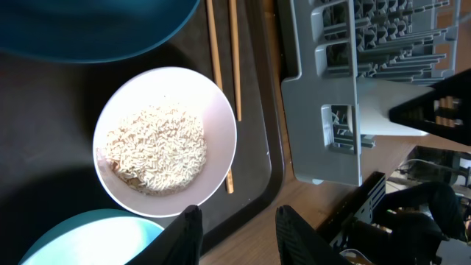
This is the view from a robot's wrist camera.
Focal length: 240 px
- Suppose a half-photo thumbnail must exclude the part of the black tray at <54, 94>. Which half, left or right, should it show?
= right
- Placing a thin print of this photo face up on a lightbox and looking down, which side would the dark blue bowl at <59, 30> appear on: left or right?
= left
